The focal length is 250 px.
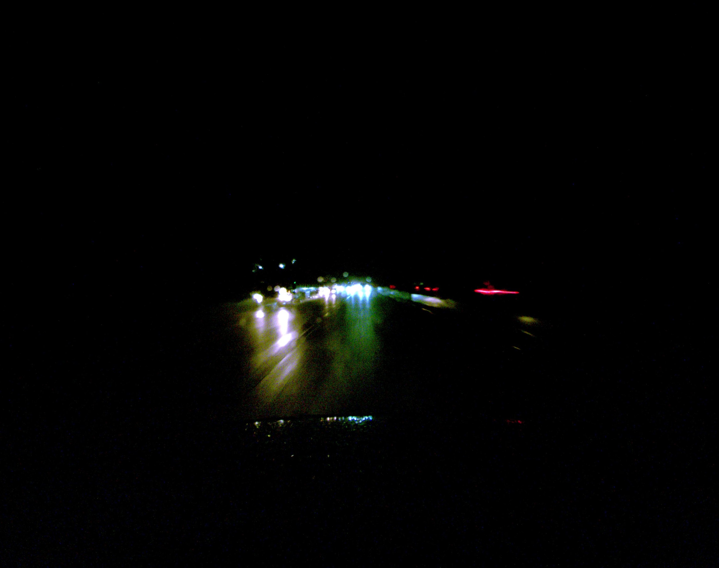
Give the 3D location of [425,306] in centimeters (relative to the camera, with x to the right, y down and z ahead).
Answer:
(358, 109, 1401)

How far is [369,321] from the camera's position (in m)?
10.9

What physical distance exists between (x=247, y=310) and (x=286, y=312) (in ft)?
15.1

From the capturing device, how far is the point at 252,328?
10.3 metres

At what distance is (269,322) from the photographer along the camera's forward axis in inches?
470

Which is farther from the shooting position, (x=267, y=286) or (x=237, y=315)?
(x=267, y=286)

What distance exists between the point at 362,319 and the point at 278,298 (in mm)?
11142

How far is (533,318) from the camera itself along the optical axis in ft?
19.9

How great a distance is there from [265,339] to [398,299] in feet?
56.8

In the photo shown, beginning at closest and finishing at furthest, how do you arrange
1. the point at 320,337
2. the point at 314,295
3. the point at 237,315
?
1. the point at 320,337
2. the point at 237,315
3. the point at 314,295

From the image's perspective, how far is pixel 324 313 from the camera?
14.8m

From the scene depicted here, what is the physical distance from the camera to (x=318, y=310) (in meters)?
16.8

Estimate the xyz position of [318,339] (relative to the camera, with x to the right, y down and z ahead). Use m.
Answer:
(-1.31, 1.63, 7.79)

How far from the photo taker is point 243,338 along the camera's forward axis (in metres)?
8.42

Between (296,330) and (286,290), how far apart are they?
11.9 m

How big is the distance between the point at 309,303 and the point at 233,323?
1174cm

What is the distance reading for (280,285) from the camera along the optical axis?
2062cm

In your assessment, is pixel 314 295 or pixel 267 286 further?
pixel 314 295

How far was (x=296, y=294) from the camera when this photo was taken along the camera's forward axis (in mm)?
23756

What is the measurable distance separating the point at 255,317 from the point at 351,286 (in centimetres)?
6526

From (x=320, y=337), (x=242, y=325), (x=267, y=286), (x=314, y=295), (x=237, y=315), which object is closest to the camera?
(x=320, y=337)

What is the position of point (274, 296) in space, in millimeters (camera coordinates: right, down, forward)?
(-7050, 785, 20611)

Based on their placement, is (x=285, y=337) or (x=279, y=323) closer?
(x=285, y=337)
